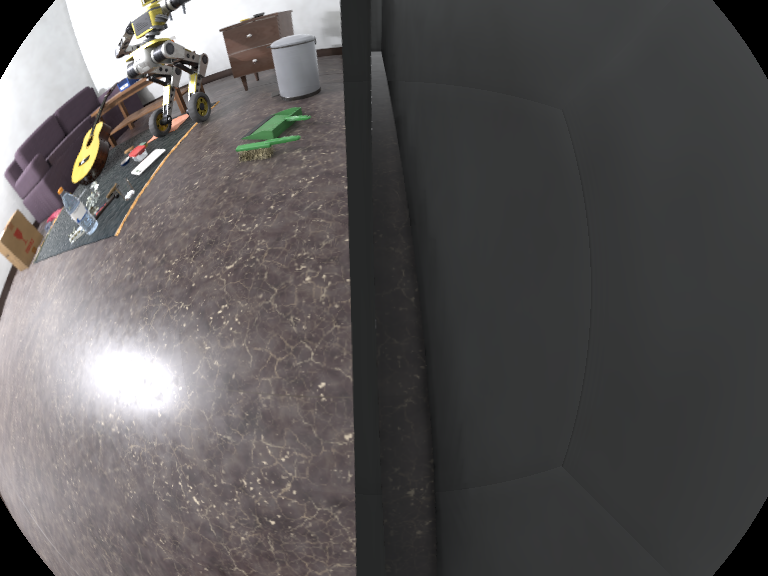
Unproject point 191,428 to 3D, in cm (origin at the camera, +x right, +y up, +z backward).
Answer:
(-43.4, -31.7, -42.2)

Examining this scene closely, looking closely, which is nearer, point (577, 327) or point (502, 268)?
point (577, 327)

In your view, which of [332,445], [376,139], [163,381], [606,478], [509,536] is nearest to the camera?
[606,478]

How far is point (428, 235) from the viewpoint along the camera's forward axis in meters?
0.467

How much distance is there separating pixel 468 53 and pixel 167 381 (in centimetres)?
82.8

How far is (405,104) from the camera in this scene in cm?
63.9

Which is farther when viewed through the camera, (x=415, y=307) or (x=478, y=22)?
(x=415, y=307)

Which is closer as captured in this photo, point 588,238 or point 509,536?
point 588,238

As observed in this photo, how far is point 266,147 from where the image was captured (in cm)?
82.7

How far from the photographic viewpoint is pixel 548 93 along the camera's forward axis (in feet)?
0.322

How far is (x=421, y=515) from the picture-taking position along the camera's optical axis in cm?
36.7

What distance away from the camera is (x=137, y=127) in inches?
56.35

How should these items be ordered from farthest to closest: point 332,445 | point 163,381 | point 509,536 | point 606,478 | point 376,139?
point 376,139 → point 163,381 → point 332,445 → point 509,536 → point 606,478

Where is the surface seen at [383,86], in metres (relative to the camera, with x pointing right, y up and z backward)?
(-0.003, 1.208, -1.258)

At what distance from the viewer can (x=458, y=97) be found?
236 mm

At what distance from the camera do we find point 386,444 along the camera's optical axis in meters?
0.440

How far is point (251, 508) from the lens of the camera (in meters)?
0.353

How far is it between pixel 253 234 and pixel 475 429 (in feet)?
2.330

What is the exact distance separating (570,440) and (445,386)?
0.900ft

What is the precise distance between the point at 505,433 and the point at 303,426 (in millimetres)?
409

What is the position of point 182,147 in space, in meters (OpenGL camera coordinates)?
(-1.111, 0.774, -1.004)

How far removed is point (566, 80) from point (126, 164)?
2159 mm

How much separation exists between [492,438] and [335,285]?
48.0 cm
